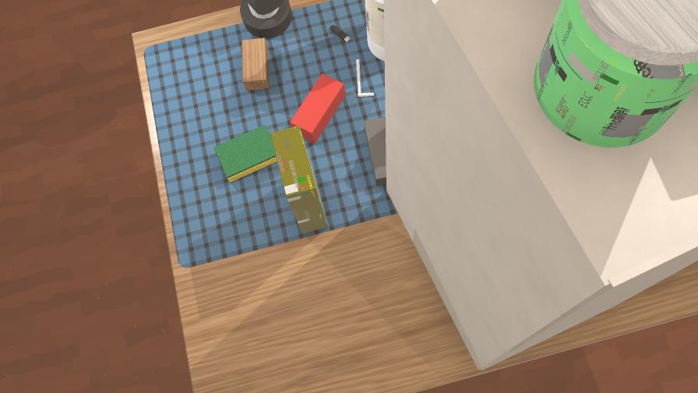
Input: Between point [171, 235] and the box located at [319, 107], what's the distance?
A. 11.9 in
B. 6.0 in
Output: A
Input: How far off is point [54, 161] from whoever took this picture?
A. 68.7 in
B. 33.7 in
C. 140.2 in
Output: A
Input: Depth reading at the block located at [255, 64]?
A. 80.8 in
B. 42.0 in
C. 155.4 in
D. 298.9 in
Output: B
Input: At what distance from the camera does the plug located at [340, 33] appear?
A. 27.5 in
B. 43.5 in
Output: B
Input: What's the depth to point [171, 235]?
A. 39.8 in
B. 59.8 in
C. 90.1 in
Output: A
Input: Depth estimate for the hex key located at [359, 82], please.
A. 42.3 in
B. 25.1 in
Output: A
Input: What depth does the camera see point [319, 68] at?
A. 43.0 in
B. 22.9 in
Output: A
Input: Say the depth of point [523, 2].
A. 9.3 in
B. 4.9 in
C. 17.4 in
D. 32.9 in
Output: C
